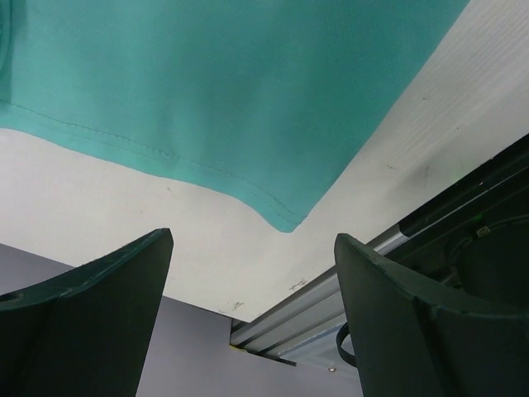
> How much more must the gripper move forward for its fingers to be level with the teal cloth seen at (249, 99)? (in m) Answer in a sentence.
To be level with the teal cloth seen at (249, 99), the gripper must still advance 0.044 metres.
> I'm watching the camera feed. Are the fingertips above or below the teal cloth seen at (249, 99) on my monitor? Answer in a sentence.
In the shot, the fingertips are below the teal cloth seen at (249, 99).
